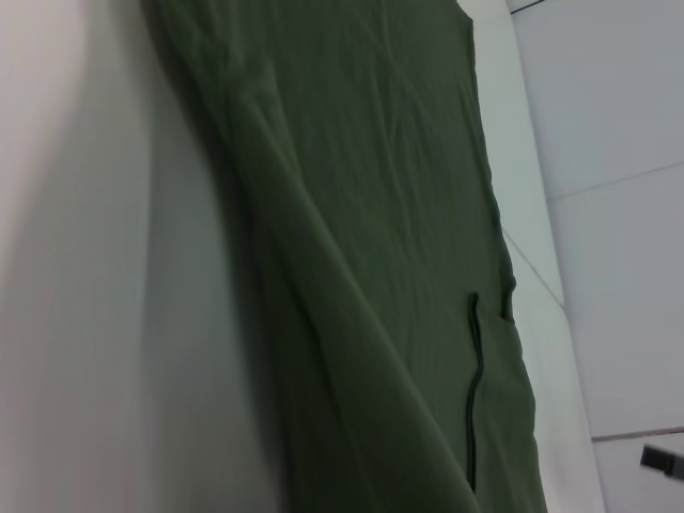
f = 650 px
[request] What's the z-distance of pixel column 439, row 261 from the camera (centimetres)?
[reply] 49.2 cm
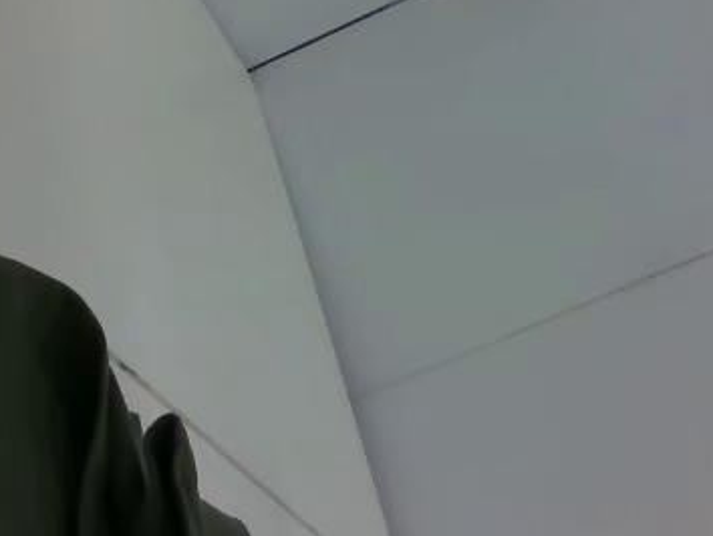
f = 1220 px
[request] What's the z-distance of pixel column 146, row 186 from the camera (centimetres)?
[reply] 71.0 cm
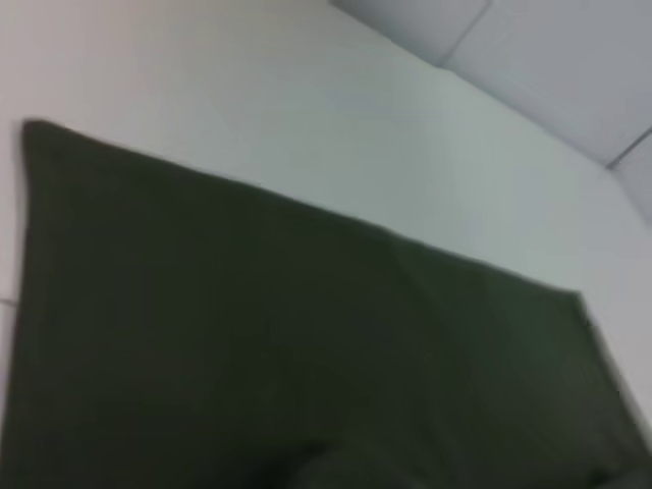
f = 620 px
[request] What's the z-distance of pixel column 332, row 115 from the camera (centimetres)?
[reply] 57.1 cm
